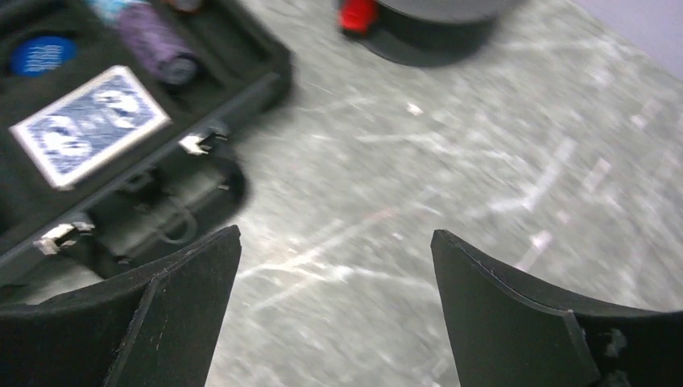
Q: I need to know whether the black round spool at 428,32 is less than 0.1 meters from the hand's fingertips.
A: no
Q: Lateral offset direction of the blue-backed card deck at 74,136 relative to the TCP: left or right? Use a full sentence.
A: Compared with the jaws, the blue-backed card deck at 74,136 is off to the left.
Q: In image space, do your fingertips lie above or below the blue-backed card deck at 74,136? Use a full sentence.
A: The fingertips appear below the blue-backed card deck at 74,136 in the shot.
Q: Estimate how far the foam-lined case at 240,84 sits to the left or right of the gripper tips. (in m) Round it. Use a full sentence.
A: The side-to-side move that centers the gripper on the foam-lined case at 240,84 is 0.09 meters left.
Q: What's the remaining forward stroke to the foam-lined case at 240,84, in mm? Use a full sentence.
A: The remaining forward travel before the fingers are even with the foam-lined case at 240,84 is 176 millimeters.
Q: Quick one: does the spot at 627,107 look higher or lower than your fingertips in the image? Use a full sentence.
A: The spot at 627,107 is higher in the image.
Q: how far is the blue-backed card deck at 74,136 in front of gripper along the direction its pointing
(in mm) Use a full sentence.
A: The approach depth from the fingertips to the blue-backed card deck at 74,136 is about 119 millimeters.
